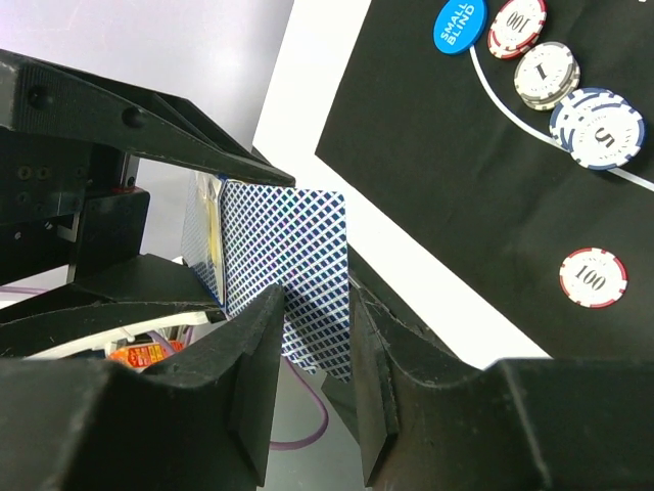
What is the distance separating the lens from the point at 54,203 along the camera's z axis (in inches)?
6.61

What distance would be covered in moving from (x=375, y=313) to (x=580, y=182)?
0.24 metres

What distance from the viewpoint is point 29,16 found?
466 millimetres

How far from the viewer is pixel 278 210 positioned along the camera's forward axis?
0.14 m

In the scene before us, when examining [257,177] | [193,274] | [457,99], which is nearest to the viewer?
[257,177]

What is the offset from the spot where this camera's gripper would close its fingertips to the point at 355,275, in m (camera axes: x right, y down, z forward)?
(0.037, 0.017, 0.308)

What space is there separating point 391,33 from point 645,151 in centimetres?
26.6

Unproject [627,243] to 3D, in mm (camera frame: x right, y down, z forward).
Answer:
(193, 0, 253)

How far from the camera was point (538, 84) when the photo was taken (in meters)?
0.28

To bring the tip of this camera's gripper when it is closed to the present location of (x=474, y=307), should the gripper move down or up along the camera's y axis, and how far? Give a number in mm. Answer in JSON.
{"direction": "down", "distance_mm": 34}

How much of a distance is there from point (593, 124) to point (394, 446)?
261 millimetres

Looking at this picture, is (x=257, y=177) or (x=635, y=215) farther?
(x=635, y=215)

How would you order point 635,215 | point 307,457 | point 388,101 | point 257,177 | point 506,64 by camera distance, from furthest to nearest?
point 307,457 > point 388,101 > point 506,64 > point 635,215 > point 257,177

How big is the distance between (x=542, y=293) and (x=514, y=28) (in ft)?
0.66

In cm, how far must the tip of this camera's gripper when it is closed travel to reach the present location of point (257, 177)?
7.1

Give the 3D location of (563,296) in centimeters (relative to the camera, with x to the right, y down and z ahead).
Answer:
(16.9, 3.7, 28.3)

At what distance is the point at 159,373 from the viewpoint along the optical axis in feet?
0.23

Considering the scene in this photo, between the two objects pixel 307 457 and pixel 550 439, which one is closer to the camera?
pixel 550 439

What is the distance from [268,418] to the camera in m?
0.11

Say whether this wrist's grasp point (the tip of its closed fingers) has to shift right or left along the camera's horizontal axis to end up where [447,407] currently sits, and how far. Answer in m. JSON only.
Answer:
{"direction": "right", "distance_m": 0.017}

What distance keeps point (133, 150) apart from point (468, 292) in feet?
0.92

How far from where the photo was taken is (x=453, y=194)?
0.35 meters

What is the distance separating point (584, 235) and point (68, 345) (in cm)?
31.0

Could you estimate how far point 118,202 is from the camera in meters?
0.20

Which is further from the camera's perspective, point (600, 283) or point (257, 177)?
point (600, 283)

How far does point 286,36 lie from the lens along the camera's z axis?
1.878 ft

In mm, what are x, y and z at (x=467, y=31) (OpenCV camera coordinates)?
(121, -181, 338)
